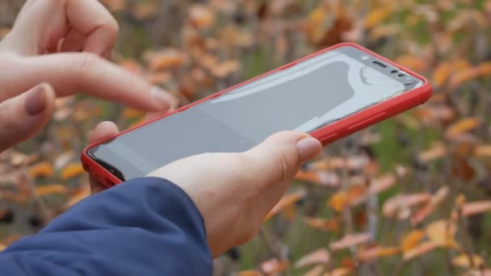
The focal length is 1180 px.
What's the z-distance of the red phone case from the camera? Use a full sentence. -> The z-distance from the camera to the red phone case is 525 mm.
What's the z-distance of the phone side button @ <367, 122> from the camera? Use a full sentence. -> The z-distance from the camera to the phone side button @ <367, 122> is 532 mm.
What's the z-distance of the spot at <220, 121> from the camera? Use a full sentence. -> The z-distance from the camera to the spot at <220, 121> is 559 mm.
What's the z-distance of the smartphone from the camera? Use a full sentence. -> The z-distance from the camera to the smartphone is 560 mm.
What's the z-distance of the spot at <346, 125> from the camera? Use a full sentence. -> The z-distance from the camera to the spot at <346, 125> is 528 mm.
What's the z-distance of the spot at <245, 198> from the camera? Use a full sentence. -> The z-distance from the camera to the spot at <245, 198> is 485 mm.
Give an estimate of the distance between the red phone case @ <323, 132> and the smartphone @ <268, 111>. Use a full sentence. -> The distance of the red phone case @ <323, 132> from the smartphone @ <268, 111> is about 44 mm.
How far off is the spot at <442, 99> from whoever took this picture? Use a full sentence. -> From the lens, the spot at <442, 99> is about 829 mm away.
